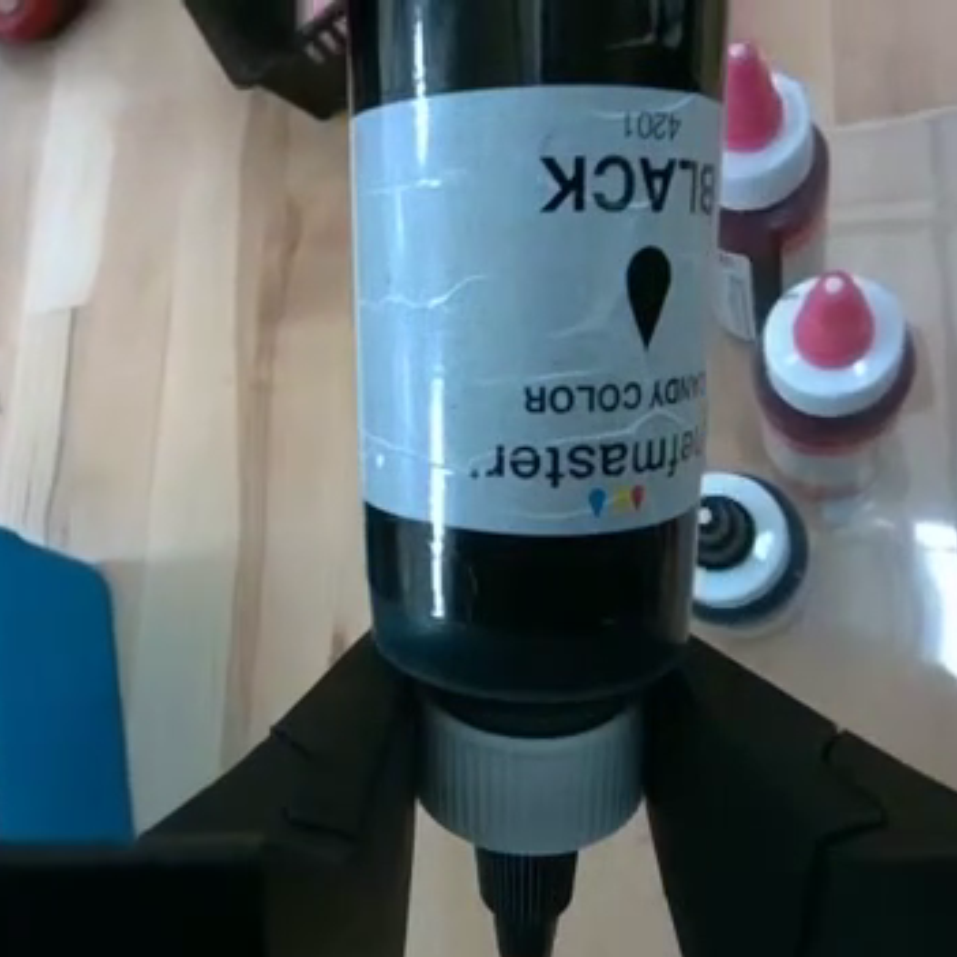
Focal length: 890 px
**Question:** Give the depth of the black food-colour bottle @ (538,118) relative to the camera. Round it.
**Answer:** It's 7 centimeters away.

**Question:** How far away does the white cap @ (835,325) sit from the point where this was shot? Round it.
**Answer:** The depth is 17 centimeters.

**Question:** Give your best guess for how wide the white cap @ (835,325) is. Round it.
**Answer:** I'd estimate 3 centimeters.

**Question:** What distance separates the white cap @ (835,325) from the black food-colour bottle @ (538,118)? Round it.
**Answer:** Best guess: 12 centimeters.

